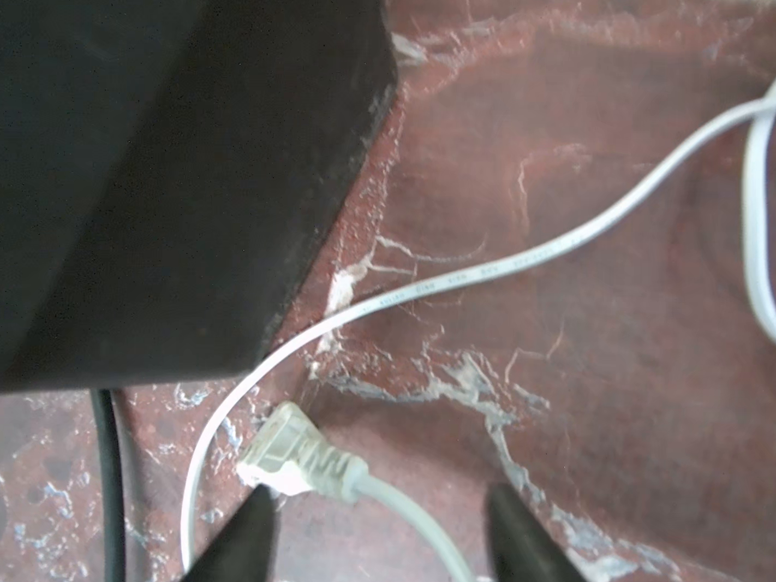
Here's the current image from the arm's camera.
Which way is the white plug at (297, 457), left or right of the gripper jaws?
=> left
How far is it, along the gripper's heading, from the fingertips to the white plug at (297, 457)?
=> 20 millimetres
